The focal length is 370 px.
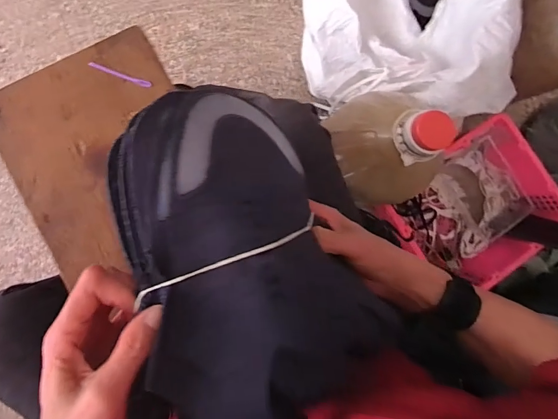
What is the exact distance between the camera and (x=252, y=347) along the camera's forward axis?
248 mm

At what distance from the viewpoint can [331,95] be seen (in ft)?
2.604

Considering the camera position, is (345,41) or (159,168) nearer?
(159,168)

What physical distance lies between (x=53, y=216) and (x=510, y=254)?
98.8cm

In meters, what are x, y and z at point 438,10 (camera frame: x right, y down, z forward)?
(0.324, -0.410, 0.759)

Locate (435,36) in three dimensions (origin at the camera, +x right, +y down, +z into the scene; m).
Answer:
(0.318, -0.359, 0.769)

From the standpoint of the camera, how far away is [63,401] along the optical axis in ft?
0.731

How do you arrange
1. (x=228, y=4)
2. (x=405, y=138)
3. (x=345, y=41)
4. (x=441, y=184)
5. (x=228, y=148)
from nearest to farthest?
1. (x=228, y=148)
2. (x=405, y=138)
3. (x=345, y=41)
4. (x=228, y=4)
5. (x=441, y=184)

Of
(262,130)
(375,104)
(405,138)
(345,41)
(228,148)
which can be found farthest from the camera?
(345,41)

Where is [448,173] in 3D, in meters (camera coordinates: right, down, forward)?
(0.430, -0.100, 1.006)

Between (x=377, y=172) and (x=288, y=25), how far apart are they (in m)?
0.498

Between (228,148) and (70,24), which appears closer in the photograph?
(228,148)

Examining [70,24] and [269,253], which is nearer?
[269,253]

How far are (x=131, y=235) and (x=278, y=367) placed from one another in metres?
0.131

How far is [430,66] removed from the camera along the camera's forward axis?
729 millimetres

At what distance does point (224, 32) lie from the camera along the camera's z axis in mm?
883

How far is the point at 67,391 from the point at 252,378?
11.3 centimetres

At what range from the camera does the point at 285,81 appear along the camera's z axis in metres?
0.919

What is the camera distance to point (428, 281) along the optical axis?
1.291ft

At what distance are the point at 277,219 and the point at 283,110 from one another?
7.69 inches

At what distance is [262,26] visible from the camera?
0.901 metres

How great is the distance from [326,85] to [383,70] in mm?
136

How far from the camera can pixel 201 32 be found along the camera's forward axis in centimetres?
87.3
